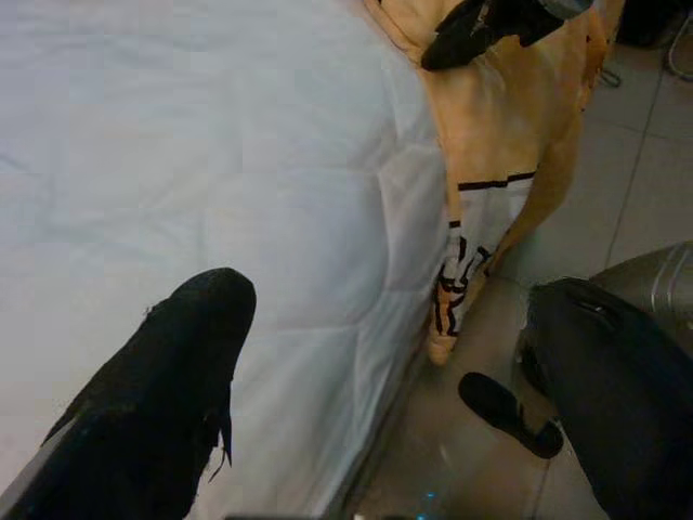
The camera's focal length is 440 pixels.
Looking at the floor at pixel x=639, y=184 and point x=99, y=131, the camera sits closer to point x=99, y=131.
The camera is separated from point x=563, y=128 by 49.3cm.
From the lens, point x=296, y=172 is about 29.1cm away.
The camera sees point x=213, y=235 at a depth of 26.6cm.
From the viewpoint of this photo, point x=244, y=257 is 26.2cm away.
